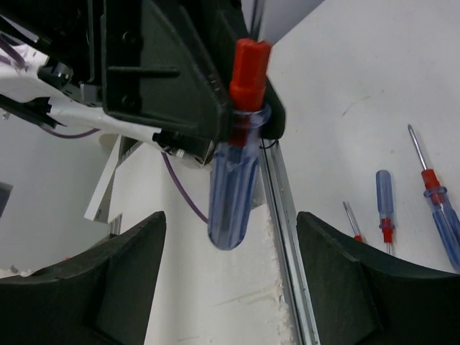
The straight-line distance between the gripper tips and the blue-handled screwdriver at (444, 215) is 234 millimeters.
